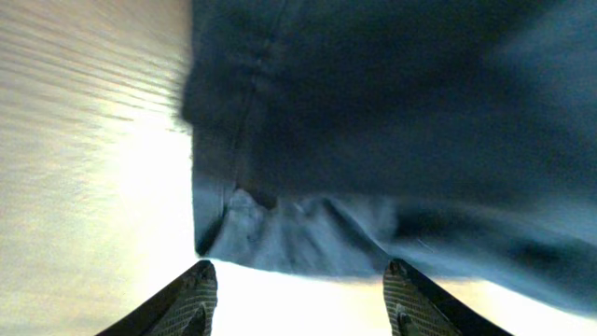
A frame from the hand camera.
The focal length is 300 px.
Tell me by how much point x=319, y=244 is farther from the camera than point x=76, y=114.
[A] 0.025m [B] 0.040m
[B] 0.040m
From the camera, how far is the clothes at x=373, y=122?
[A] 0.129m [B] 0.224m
[A] 0.129m
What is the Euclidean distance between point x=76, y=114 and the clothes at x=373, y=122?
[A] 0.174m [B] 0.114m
[B] 0.114m
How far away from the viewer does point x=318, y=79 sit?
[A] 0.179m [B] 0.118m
[B] 0.118m
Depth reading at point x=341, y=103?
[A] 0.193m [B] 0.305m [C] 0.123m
[C] 0.123m
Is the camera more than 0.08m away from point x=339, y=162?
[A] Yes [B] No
[A] Yes
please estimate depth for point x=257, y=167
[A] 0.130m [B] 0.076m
[A] 0.130m
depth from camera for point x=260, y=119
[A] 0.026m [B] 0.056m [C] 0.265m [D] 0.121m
[D] 0.121m
